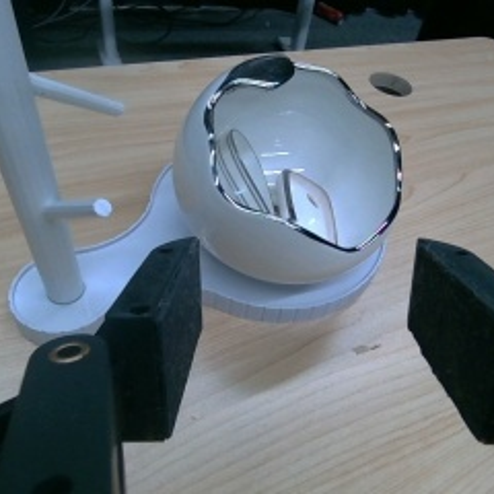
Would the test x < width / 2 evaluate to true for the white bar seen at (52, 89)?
yes

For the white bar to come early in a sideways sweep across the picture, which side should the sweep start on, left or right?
left

